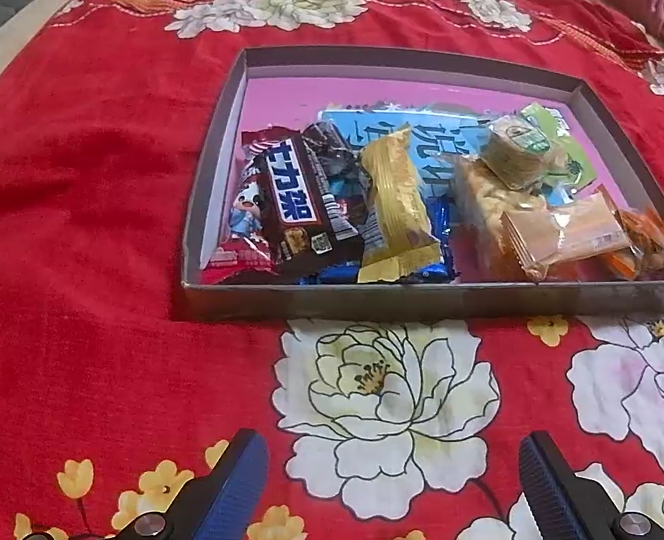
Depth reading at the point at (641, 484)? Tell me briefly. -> The point at (641, 484) appears at a camera distance of 15.8 cm.
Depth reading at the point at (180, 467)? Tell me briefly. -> The point at (180, 467) appears at a camera distance of 16.3 cm.
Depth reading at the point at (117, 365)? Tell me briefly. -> The point at (117, 365) appears at a camera distance of 18.1 cm.
